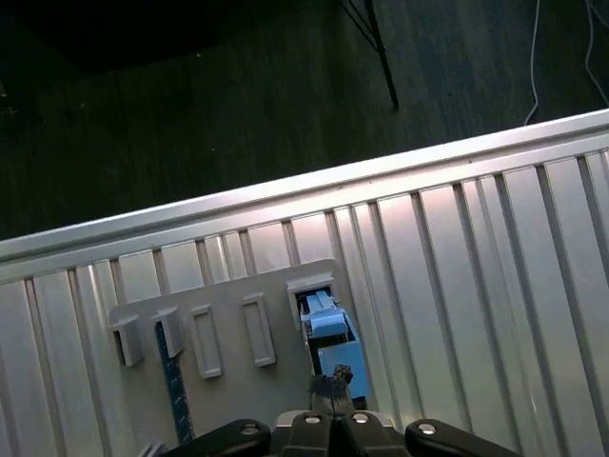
> Of the disk at <335, 346> and the holder at <229, 325>, which is a longer way from the camera?
holder
> Is it the spot at <363, 365> or the spot at <478, 351> that's closer to the camera?
spot at <363, 365>
> What distance is the spot at <245, 89> from the camera at, in centimeters? Number only.
117.0
